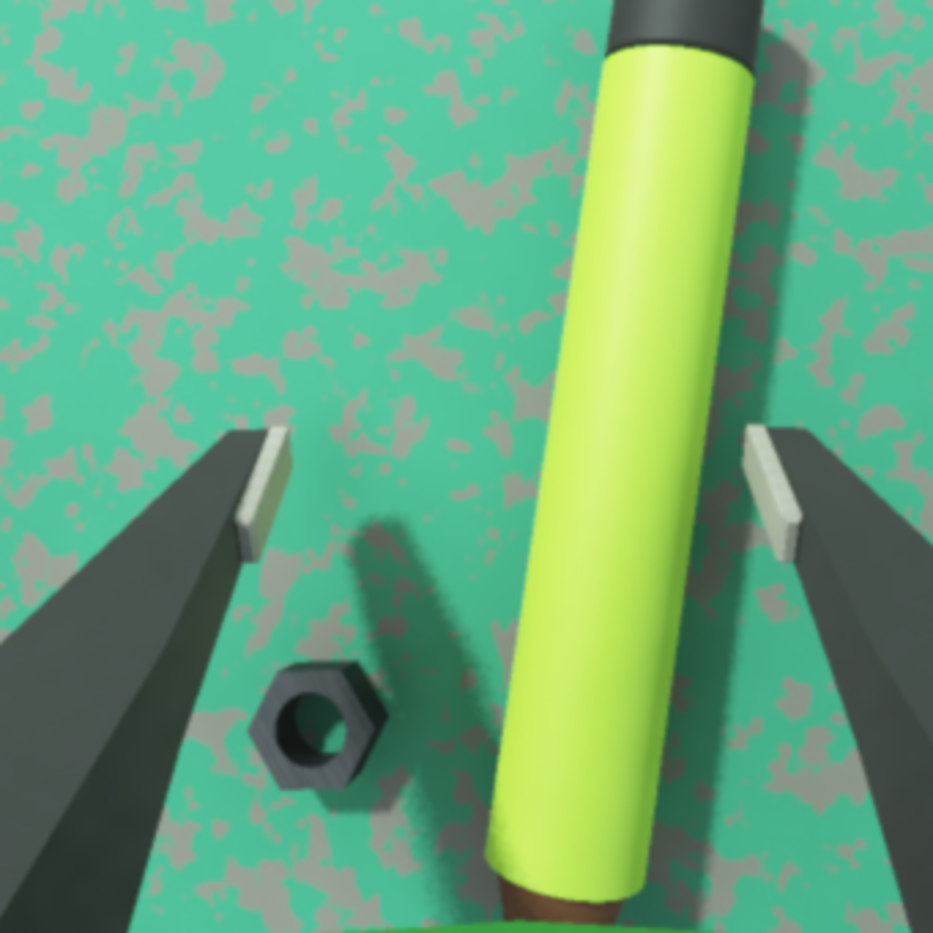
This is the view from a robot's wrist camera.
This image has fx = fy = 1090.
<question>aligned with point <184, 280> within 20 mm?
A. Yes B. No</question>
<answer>B</answer>
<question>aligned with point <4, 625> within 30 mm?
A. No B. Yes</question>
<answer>A</answer>
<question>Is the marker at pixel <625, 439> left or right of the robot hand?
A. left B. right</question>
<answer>B</answer>
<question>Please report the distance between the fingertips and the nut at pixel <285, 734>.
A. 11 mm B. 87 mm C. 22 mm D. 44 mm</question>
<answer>D</answer>
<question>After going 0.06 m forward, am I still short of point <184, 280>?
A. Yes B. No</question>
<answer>B</answer>
